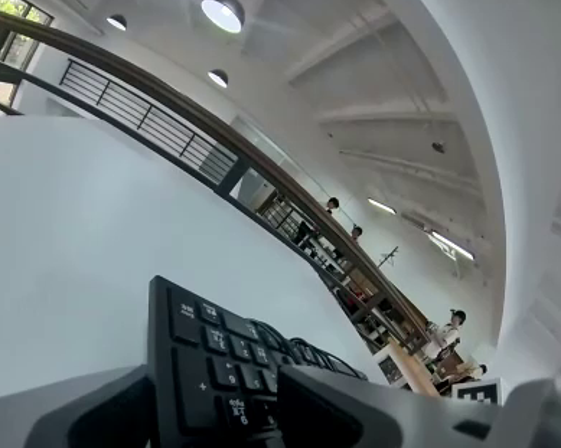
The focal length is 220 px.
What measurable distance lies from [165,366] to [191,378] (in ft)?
0.048

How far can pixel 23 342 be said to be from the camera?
1.96 inches

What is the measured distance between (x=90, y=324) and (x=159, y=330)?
0.179 feet

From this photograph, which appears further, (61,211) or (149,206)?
(149,206)

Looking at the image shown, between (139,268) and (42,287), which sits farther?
(139,268)

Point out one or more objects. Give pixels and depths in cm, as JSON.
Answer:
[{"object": "keyboard", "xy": [206, 385], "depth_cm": 8.7}]

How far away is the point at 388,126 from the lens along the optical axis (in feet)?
15.138

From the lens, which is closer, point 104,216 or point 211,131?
point 104,216

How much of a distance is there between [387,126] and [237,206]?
493.8 centimetres

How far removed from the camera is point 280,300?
37.8 cm

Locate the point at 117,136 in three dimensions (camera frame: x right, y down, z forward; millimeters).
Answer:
(-442, -277, 502)

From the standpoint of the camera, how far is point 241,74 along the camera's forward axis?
17.585ft

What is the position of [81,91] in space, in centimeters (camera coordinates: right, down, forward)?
(-478.4, -384.4, 387.3)

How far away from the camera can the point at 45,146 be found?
201 mm

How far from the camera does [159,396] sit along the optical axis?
68 millimetres

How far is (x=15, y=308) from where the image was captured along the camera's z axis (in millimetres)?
56

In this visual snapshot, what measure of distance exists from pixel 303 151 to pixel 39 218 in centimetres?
720.5

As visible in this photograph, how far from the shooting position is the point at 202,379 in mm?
88
